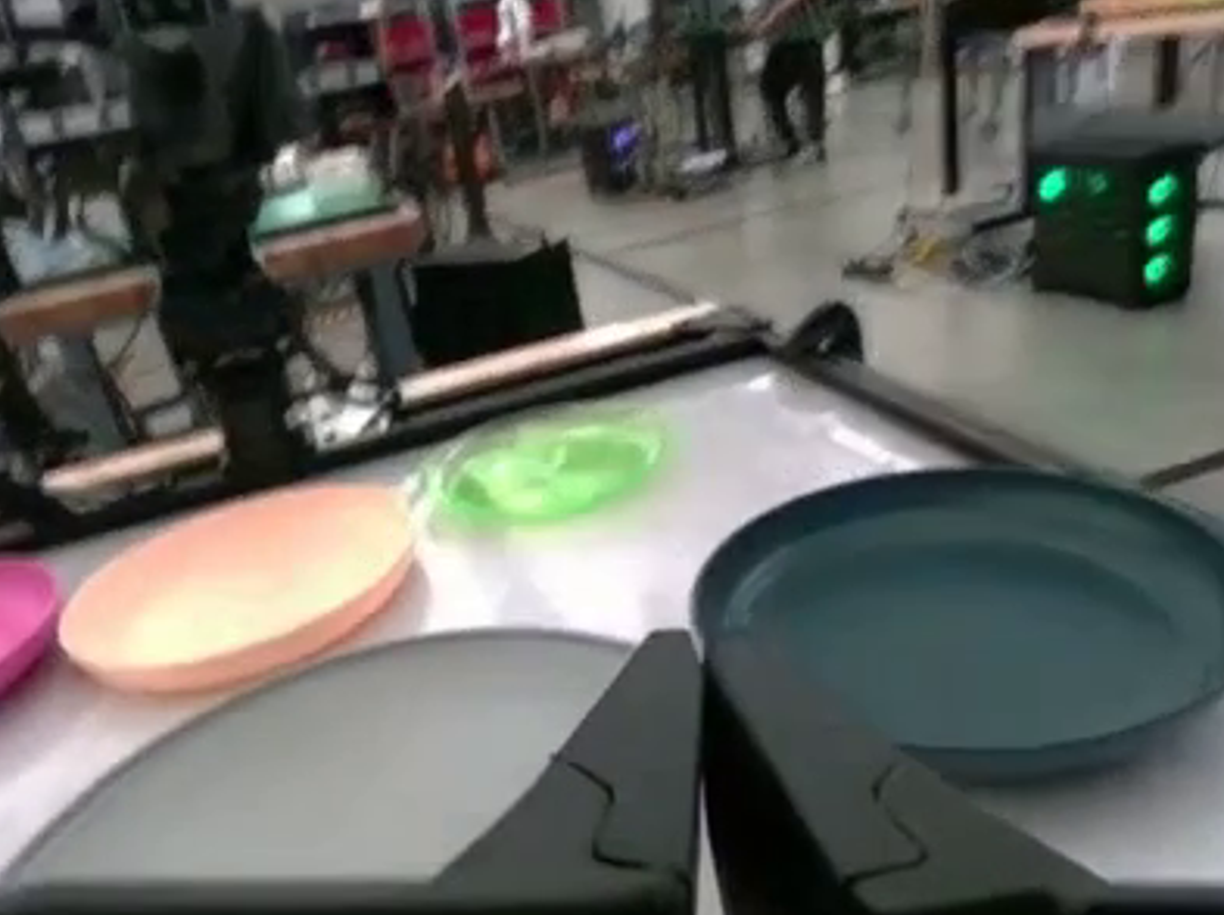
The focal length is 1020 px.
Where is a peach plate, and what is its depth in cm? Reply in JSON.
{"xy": [235, 577], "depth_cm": 57.4}
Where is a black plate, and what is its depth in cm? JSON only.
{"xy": [985, 617], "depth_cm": 40.0}
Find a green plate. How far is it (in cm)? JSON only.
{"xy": [543, 462], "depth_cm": 62.9}
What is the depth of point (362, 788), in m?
0.372
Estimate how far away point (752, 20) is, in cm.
484.1
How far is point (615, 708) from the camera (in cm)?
8.4
